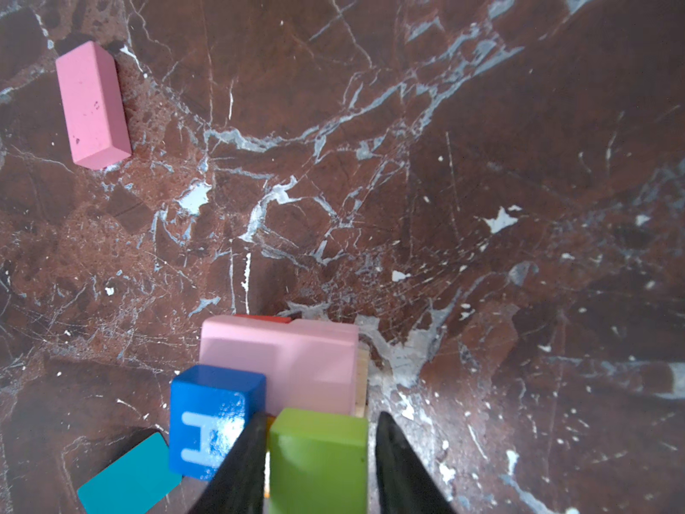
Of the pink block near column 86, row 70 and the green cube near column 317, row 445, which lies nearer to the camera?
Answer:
the green cube
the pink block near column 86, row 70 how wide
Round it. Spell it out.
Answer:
three centimetres
